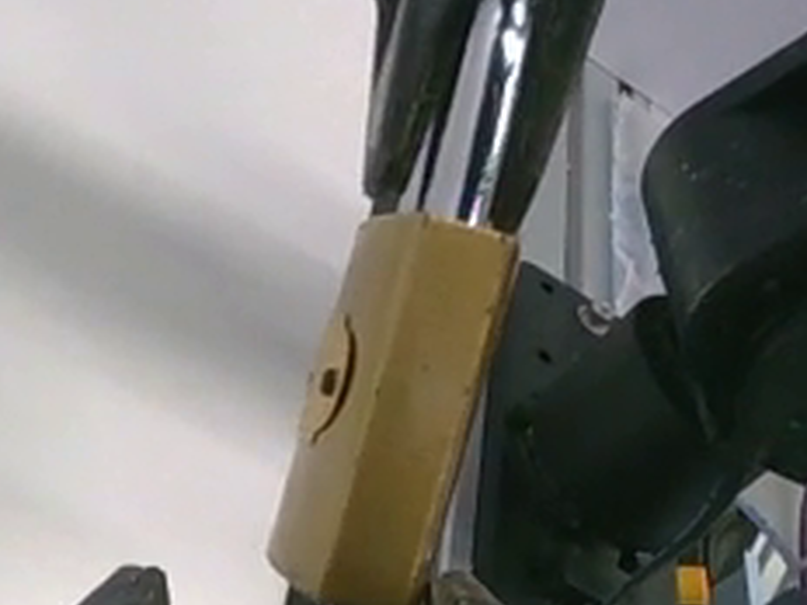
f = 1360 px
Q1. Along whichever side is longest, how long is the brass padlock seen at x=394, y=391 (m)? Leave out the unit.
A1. 0.038

